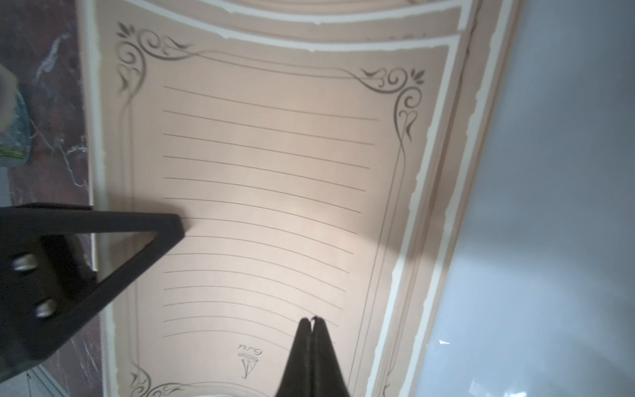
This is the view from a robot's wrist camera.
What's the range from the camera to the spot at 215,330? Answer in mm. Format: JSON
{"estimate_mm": 174}
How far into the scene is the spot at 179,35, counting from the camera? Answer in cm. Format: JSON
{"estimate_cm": 12.5}
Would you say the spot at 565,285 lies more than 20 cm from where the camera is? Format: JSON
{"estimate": false}
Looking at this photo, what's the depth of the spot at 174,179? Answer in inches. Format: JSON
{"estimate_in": 5.6}
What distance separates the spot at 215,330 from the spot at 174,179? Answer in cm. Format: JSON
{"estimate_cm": 11.2}
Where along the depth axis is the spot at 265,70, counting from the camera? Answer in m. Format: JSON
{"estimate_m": 0.130}
